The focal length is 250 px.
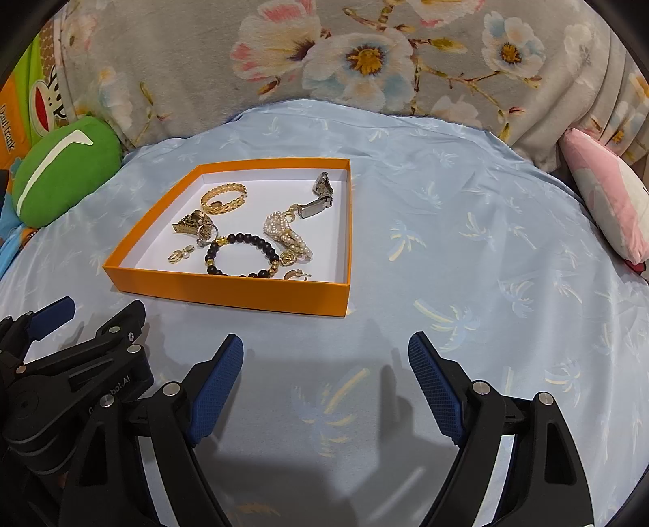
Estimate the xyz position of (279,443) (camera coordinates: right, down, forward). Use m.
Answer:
(-0.023, 0.086, 0.104)

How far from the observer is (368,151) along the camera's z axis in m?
0.355

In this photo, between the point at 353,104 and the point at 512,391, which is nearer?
the point at 512,391

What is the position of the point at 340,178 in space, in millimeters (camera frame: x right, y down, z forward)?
(18, -116, 295)

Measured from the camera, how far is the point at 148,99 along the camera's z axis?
1.156 feet

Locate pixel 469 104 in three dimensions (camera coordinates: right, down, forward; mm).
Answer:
(304, -357, 379)

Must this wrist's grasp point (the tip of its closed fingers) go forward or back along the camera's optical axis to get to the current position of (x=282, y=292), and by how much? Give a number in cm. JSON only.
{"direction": "forward", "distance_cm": 1.9}

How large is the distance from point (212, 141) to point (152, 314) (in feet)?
1.266

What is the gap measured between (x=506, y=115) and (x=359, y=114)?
1.136 ft

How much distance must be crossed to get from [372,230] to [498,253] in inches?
5.22

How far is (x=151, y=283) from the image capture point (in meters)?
0.155

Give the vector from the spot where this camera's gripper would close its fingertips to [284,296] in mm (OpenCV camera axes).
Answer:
(-27, -22, 21)

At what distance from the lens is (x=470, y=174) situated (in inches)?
12.18

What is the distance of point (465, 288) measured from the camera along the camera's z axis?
0.176 meters

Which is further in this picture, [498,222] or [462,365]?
[498,222]

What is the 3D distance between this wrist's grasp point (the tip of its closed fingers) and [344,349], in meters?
0.021

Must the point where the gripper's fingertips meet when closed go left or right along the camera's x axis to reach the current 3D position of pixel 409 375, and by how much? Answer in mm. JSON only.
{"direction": "right", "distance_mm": 46}

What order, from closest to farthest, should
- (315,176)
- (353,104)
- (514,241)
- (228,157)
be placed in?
(514,241), (315,176), (228,157), (353,104)

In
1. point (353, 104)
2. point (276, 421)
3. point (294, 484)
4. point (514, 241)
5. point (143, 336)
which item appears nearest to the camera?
point (294, 484)

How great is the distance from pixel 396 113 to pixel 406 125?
6.5cm

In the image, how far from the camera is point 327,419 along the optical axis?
114 mm

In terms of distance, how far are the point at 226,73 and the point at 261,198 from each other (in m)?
0.346

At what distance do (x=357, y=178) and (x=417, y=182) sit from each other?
0.080 metres

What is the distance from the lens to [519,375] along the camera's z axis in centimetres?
12.0

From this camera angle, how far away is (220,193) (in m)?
0.286

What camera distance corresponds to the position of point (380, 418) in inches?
4.47

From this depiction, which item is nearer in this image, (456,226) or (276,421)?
(276,421)
